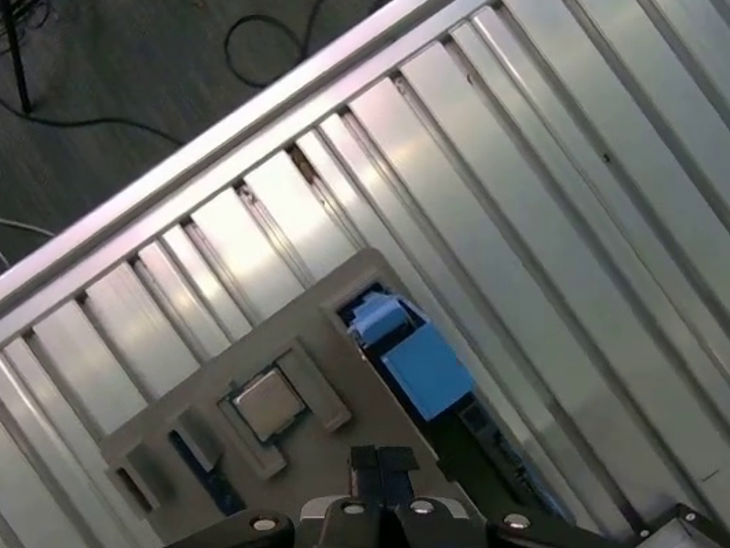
Out of the point at (481, 321) and the point at (196, 55), which one is the farther away? Use a full sentence.
Between the point at (481, 321) and the point at (196, 55), the one lying at greater depth is the point at (196, 55).
Report the depth value at the point at (593, 65). Use a full sentence.
The camera's distance to the point at (593, 65) comes out to 34.8 cm.
I'm trying to figure out if the point at (485, 430) or the point at (374, 88) is closer to the camera. Which? Use a full sentence.
Of the point at (485, 430) and the point at (374, 88), the shallower in depth is the point at (485, 430).
Judging from the image, how far is the point at (497, 324) from the point at (485, 430)? Use a full sentence.
The point at (497, 324) and the point at (485, 430) sit about 16.8 cm from each other.
Depth of the point at (497, 324) from the viewer? Use a full sentence.
The photo places the point at (497, 324) at a depth of 34.5 cm.
For this image, determine the depth of the point at (695, 508). Use a full sentence.
The point at (695, 508) sits 35.0 cm from the camera.
